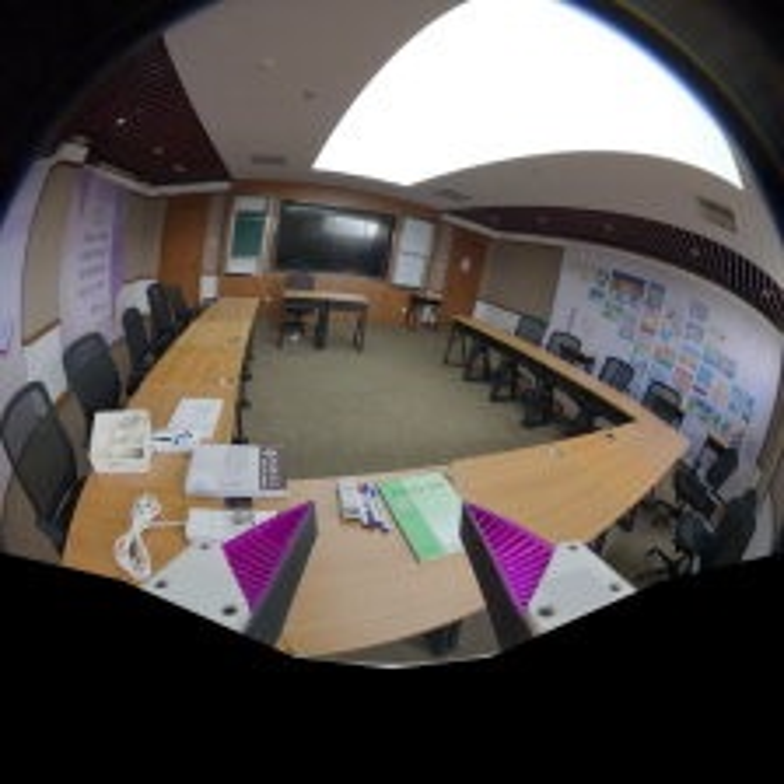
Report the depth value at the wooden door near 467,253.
6532 millimeters

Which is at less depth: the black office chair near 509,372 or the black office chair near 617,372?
The black office chair near 617,372

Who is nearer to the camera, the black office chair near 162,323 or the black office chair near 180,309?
The black office chair near 162,323

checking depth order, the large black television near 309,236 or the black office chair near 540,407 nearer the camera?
The black office chair

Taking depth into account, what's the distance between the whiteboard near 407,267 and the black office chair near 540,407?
4152 millimeters

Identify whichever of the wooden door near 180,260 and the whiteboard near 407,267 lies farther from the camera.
The whiteboard

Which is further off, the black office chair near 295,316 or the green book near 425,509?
The black office chair

